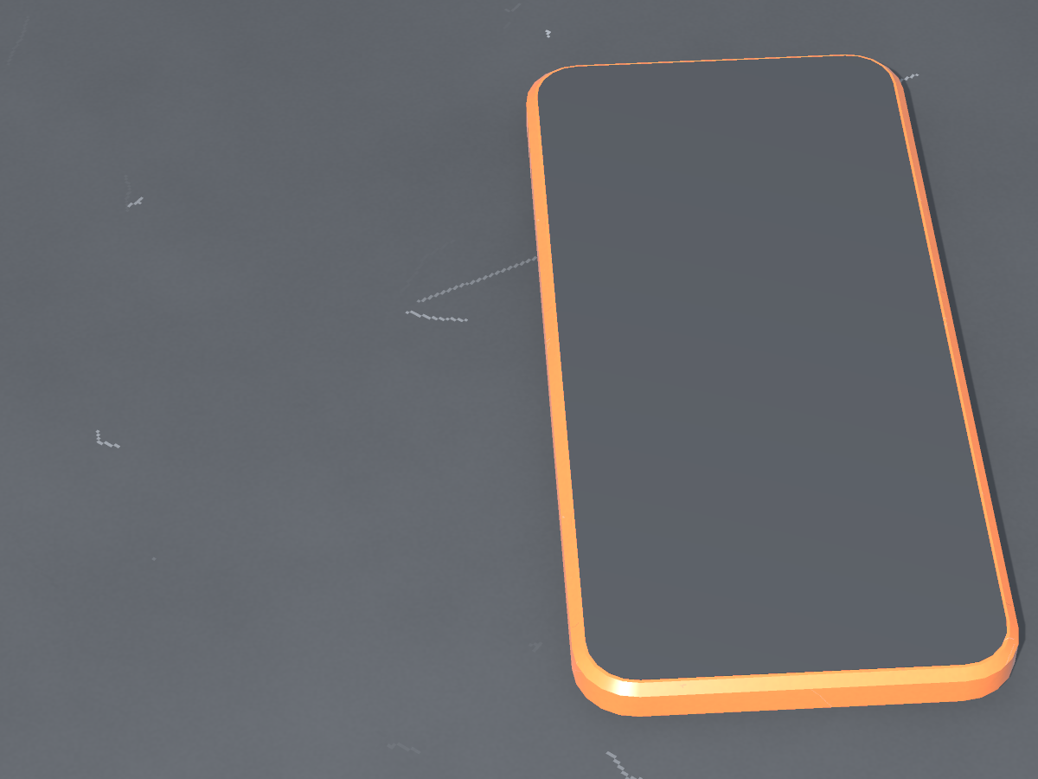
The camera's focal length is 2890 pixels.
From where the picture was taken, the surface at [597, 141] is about 51 cm away.
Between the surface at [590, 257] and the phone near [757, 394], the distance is 4 cm.
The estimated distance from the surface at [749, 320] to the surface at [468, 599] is 7 cm.
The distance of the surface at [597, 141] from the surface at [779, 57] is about 4 cm.
